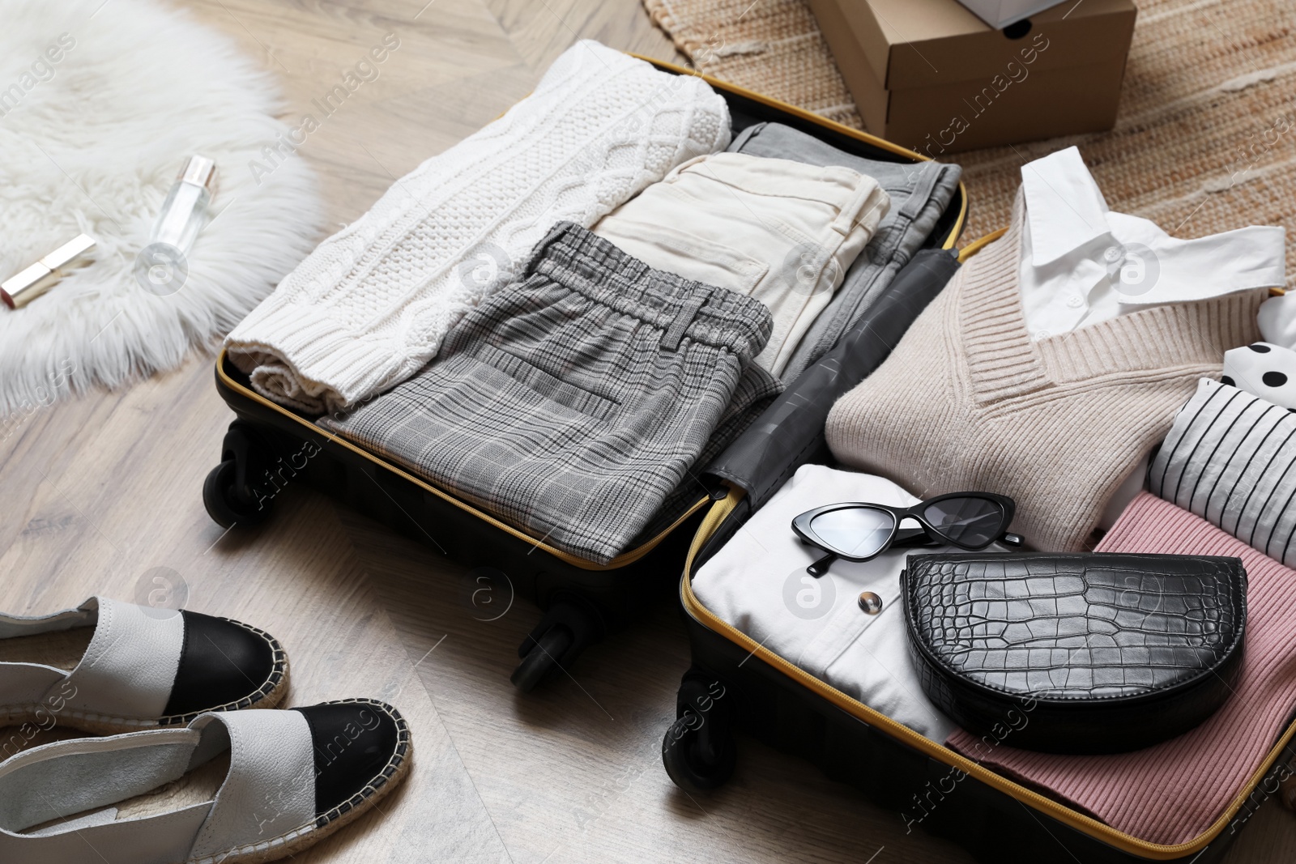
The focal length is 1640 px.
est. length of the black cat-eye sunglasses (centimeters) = 14.0
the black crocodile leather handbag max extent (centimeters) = 19.4
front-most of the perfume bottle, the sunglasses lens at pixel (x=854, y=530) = sunglasses lens
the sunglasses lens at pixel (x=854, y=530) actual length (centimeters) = 5.4
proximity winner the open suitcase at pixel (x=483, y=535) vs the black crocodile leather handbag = black crocodile leather handbag
